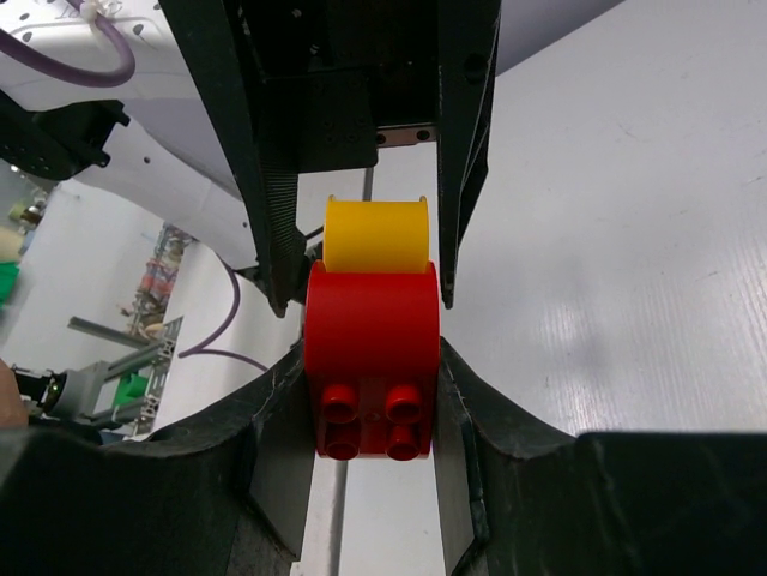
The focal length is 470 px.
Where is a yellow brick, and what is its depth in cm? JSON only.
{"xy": [376, 234], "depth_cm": 13.2}
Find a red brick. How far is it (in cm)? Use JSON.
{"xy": [372, 348], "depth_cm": 11.1}
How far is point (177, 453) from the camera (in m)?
0.056
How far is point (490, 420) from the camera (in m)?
0.081
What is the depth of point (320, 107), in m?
0.194
